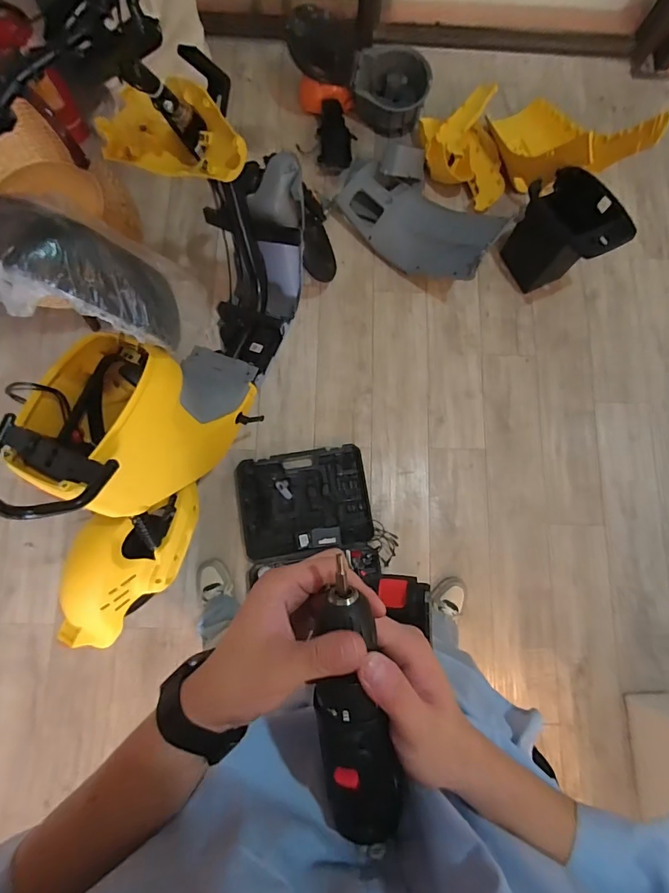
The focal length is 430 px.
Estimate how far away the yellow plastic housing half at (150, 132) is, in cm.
84.4
